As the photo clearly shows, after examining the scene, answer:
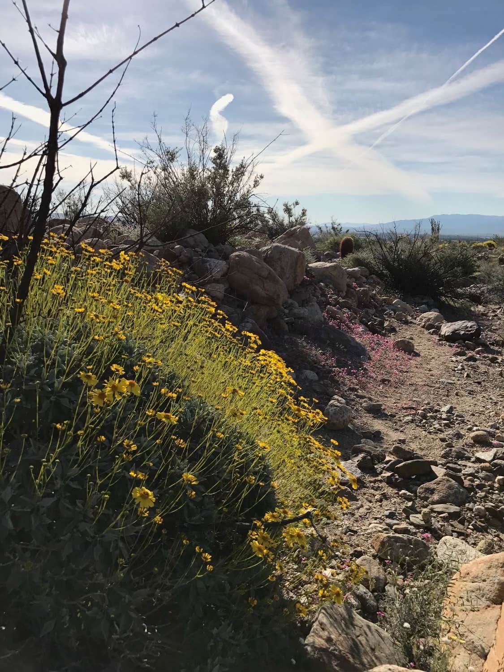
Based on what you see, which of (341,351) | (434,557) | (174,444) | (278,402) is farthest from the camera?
(341,351)

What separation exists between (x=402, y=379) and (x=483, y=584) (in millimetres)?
4830

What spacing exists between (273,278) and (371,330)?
110 inches

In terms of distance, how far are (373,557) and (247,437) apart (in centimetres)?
133

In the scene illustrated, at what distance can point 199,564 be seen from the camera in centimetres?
243

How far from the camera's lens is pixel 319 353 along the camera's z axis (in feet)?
24.6

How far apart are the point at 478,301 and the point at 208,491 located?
12.3m

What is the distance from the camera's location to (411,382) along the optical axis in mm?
7641

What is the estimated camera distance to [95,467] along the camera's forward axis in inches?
93.0

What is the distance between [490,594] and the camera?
2.94 meters

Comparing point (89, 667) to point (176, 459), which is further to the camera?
point (176, 459)

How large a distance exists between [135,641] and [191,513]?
619mm

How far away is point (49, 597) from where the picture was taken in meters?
1.88

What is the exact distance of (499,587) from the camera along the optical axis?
115 inches

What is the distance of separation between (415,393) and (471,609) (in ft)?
14.7

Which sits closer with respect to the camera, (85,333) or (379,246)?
(85,333)

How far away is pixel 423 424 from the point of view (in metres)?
6.17

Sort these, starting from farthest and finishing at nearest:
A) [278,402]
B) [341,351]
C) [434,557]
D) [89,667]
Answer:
[341,351] → [278,402] → [434,557] → [89,667]

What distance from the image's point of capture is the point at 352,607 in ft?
9.80

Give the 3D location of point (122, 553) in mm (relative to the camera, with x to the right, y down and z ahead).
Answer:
(-563, 943, 2248)

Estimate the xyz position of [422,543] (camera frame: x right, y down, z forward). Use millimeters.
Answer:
(1190, 1448, 3623)

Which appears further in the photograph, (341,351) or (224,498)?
(341,351)

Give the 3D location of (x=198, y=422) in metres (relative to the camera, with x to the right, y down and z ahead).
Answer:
(-0.31, 0.50, 2.98)
